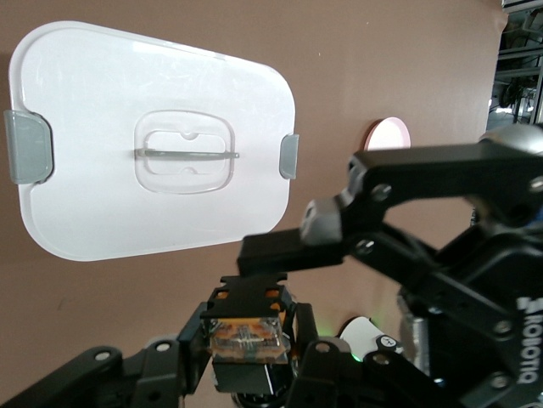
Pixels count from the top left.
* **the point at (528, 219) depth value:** 10 centimeters
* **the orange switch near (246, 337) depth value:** 12 centimeters
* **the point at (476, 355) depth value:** 12 centimeters
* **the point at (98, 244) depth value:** 35 centimeters
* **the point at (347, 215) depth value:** 11 centimeters
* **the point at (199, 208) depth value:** 41 centimeters
